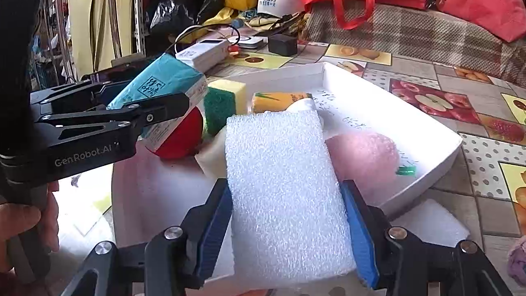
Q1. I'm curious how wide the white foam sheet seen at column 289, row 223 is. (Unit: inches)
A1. 1.8 in

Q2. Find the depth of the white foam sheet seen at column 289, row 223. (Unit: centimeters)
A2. 9.8 cm

